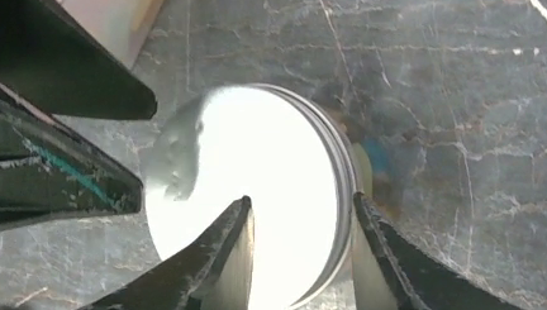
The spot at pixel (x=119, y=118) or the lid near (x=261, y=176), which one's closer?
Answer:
lid near (x=261, y=176)
